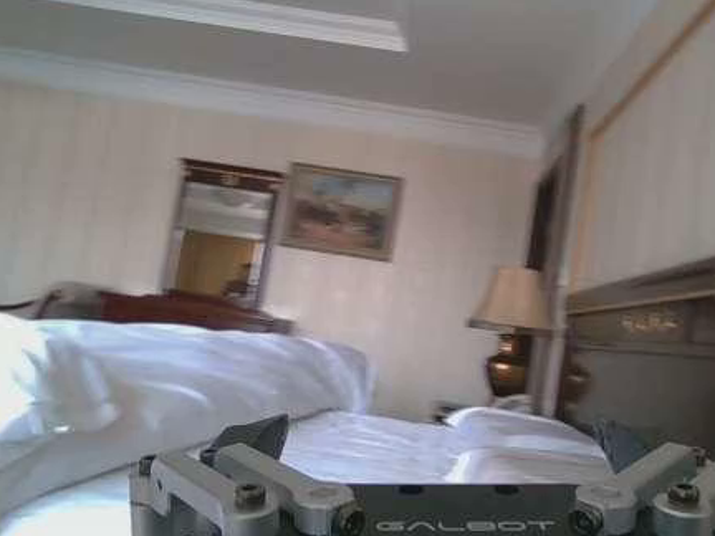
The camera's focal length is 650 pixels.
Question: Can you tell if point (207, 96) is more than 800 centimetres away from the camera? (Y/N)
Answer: N

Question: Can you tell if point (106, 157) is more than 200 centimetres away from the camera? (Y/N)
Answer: Y

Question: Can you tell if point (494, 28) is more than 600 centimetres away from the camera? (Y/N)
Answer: N

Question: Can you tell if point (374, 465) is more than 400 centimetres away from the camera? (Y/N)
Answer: N

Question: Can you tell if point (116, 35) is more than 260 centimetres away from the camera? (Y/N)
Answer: Y

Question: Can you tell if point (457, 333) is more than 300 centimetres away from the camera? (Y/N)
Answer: Y

